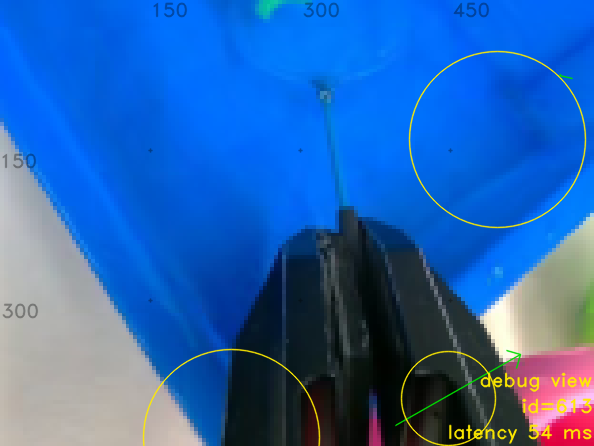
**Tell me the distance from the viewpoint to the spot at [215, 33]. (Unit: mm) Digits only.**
159

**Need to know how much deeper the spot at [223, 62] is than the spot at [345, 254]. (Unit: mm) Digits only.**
78

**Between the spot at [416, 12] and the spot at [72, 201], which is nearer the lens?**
spot at [72, 201]

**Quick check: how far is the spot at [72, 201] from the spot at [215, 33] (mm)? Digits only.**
88

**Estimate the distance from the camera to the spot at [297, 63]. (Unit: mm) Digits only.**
165

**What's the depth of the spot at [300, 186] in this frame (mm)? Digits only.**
155

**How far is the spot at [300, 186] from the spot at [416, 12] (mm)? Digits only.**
99

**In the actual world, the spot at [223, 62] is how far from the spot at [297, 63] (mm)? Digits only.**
28

